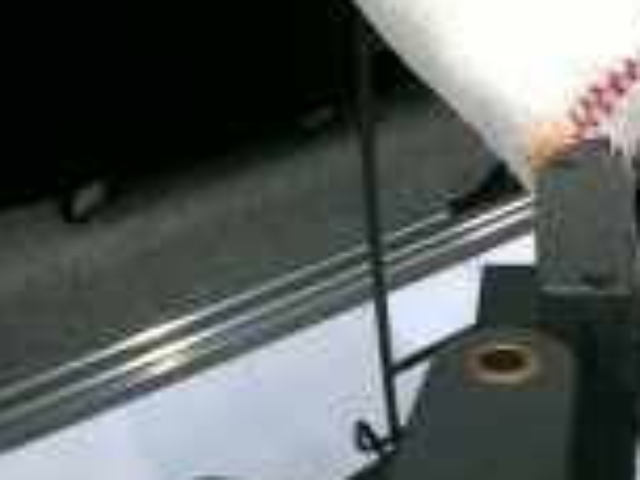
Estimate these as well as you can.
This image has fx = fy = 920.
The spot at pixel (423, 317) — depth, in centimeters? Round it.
Roughly 44 centimeters.

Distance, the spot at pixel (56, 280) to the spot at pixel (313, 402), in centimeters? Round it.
Roughly 114 centimeters.

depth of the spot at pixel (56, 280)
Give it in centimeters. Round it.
Roughly 148 centimeters.

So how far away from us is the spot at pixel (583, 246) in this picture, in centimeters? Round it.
Roughly 8 centimeters.

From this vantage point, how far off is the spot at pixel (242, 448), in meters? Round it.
Roughly 0.40 meters.

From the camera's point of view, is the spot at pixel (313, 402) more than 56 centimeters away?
No.

